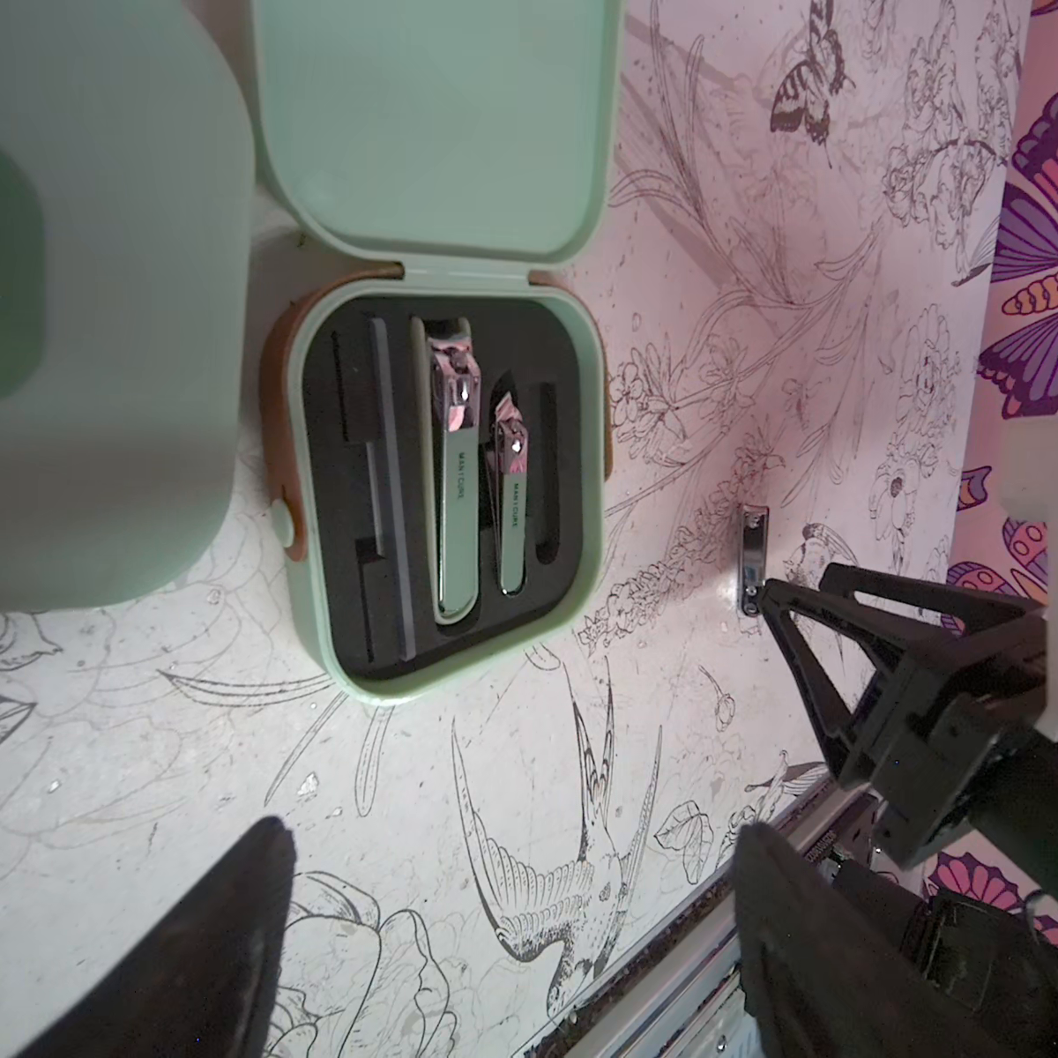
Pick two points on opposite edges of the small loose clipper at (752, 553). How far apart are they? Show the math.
Actual span ~ 5.6 cm
Edges: (751, 616), (754, 506)
Span in the image = sqrt((754 - 751)**2 + (616 - 506)**2) = 110 px
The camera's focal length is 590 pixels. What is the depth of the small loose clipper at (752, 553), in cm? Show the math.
Distance = focal length * actual span / span in the image = 590 * 5.6 / 110 = 30.0 cm
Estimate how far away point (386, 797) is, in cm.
19.4
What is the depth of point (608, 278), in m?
0.222
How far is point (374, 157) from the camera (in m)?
0.144
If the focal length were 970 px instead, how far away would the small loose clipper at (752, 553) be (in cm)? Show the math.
Distance = focal length * actual span / span in the image = 970 * 5.6 / 110 = 49.4 cm
